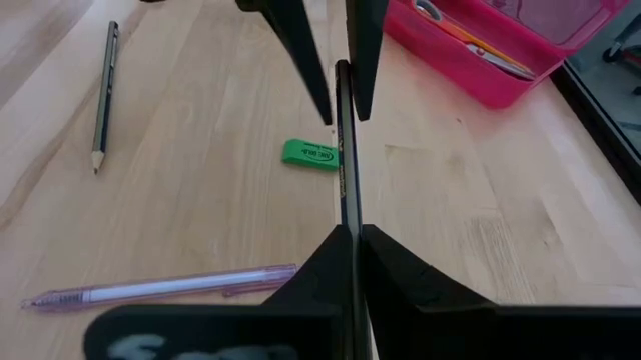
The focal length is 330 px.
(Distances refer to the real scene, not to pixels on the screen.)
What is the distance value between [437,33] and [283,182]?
25.8cm

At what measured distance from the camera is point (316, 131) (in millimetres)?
272

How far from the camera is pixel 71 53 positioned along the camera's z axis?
26.6cm

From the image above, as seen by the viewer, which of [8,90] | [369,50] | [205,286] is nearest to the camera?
[369,50]

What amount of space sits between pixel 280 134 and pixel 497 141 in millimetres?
214

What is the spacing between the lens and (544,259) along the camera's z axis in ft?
0.794

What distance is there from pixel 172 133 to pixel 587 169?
386mm

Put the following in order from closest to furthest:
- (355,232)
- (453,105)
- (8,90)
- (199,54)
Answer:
(355,232)
(8,90)
(199,54)
(453,105)

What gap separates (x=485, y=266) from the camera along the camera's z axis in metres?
0.227

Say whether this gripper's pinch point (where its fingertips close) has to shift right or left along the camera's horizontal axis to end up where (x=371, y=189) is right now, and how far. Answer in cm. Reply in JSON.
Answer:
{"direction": "right", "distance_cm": 2.7}

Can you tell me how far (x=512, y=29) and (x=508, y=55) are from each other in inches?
1.27

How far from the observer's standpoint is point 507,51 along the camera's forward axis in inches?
16.55

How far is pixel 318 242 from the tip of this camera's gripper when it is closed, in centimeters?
10.5

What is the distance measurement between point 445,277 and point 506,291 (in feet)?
0.616

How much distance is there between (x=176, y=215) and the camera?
20.2cm

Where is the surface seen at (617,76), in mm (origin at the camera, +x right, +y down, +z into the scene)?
(2308, -821, 2508)

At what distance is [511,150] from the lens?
1.030ft

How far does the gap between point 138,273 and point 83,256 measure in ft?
0.103

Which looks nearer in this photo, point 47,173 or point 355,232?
point 355,232

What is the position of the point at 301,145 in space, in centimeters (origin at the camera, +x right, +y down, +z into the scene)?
(-1.5, -2.8, 25.0)

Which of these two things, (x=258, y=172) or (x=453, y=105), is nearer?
(x=258, y=172)

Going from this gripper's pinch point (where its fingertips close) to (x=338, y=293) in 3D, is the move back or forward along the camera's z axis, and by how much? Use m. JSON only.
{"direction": "back", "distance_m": 0.047}

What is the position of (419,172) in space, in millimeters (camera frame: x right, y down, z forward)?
(81, -8, 269)

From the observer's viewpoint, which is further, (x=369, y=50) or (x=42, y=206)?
(x=42, y=206)

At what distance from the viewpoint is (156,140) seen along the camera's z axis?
0.761 feet

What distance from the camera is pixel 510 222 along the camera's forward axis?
25.7 centimetres

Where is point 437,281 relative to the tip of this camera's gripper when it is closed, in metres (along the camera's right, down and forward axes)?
(0.013, 0.002, -0.042)
